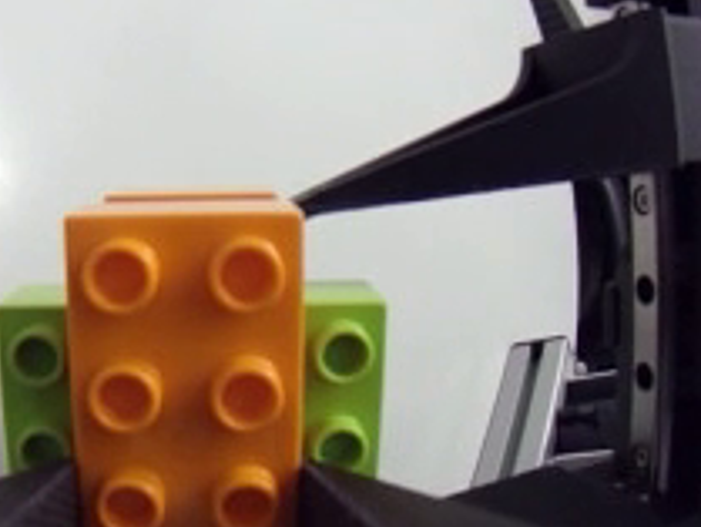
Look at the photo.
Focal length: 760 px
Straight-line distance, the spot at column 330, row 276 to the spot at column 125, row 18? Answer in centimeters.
Straight line: 13.7cm.
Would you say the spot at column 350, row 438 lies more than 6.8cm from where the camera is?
Yes.
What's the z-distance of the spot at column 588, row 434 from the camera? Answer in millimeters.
I'd estimate 418mm.
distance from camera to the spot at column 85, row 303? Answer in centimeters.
It's 9.5cm away.
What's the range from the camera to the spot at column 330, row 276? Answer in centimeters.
The camera is 32.5cm from the spot at column 330, row 276.
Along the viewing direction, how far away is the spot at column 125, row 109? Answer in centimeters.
24.2cm, roughly.
